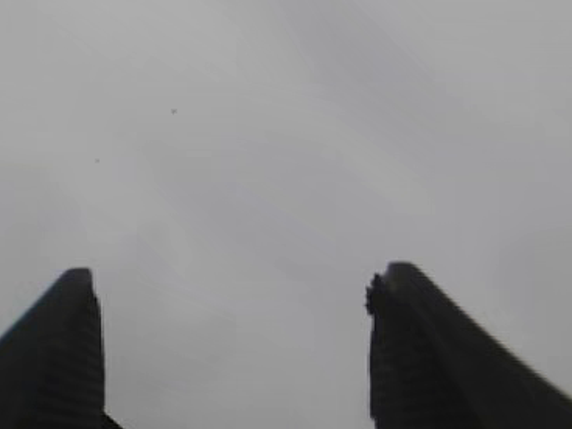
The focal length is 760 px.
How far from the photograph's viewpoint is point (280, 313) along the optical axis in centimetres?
31.7

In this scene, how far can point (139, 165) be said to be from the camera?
30.5 cm

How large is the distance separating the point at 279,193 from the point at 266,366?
2.85 inches

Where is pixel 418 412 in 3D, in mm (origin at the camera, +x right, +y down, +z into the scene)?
(16, 24, 101)

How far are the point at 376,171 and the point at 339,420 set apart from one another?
0.104 meters

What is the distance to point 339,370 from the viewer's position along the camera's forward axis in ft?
1.055

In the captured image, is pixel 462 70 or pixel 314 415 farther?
pixel 314 415

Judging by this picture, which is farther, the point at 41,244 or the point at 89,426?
the point at 41,244

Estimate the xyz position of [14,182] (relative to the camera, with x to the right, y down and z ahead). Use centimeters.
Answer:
(-11.1, -1.3, 30.9)

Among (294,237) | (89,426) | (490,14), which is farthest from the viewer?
(294,237)

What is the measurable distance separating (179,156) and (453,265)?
0.116 m

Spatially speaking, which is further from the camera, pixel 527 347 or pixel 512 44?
pixel 527 347

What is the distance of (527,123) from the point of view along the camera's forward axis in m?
0.295

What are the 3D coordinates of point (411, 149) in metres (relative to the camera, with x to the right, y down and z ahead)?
(0.049, -0.025, 0.299)

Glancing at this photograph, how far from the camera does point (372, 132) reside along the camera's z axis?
0.978 ft

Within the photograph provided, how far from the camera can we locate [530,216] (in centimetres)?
30.3

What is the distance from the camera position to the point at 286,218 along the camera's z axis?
1.010 feet

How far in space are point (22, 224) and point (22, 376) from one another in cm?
24.1

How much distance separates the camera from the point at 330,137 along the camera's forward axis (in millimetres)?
299

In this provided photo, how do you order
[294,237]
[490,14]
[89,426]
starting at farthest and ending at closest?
[294,237] → [490,14] → [89,426]

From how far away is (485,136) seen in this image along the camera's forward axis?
0.297m

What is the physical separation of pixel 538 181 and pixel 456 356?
22.3 cm

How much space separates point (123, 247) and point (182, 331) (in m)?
0.043
